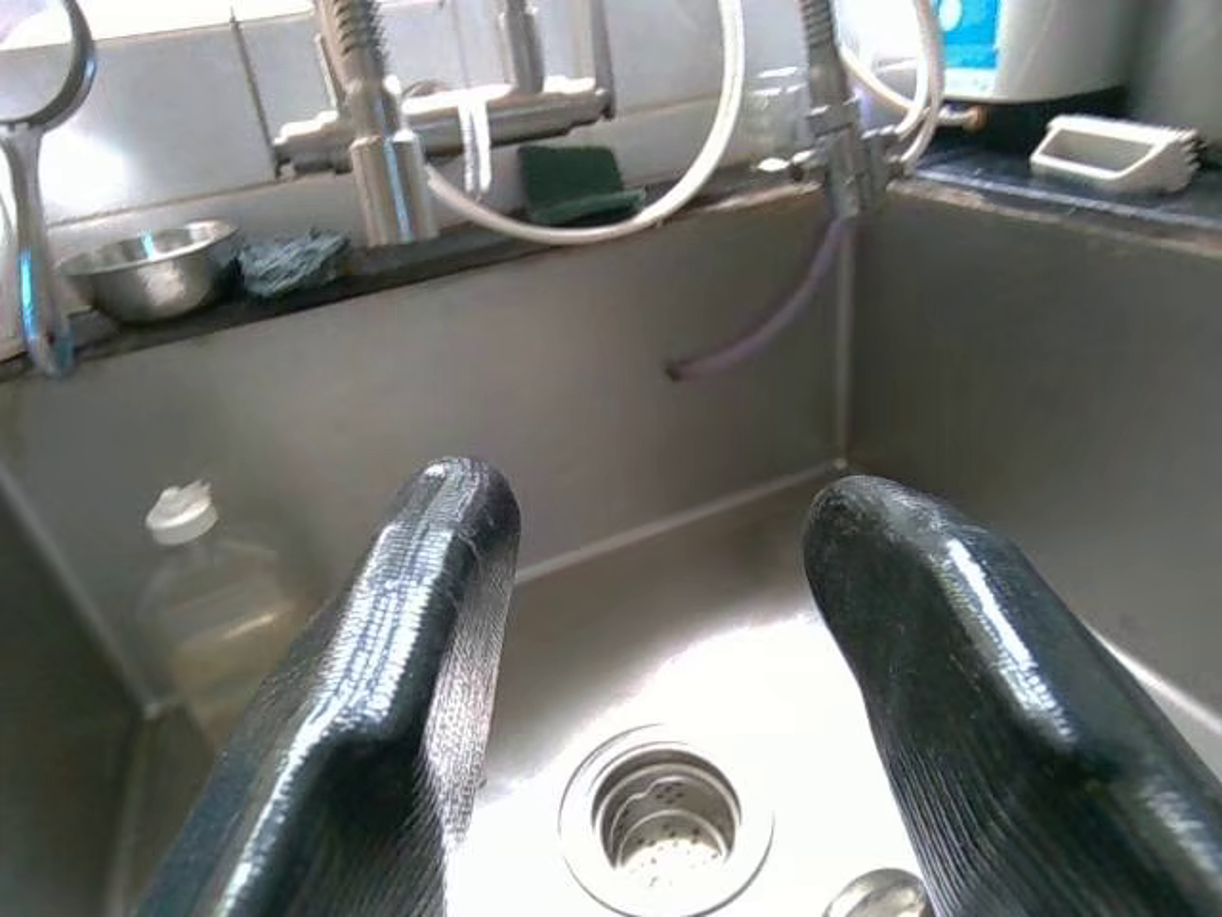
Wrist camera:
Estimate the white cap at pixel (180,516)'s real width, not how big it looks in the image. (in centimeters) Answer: 3.0 centimeters
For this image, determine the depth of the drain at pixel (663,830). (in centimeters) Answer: 40.1 centimeters
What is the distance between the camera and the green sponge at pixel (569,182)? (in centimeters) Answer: 47.2 centimeters
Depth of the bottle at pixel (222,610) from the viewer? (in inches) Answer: 15.1 inches
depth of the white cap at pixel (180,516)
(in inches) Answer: 14.1 inches
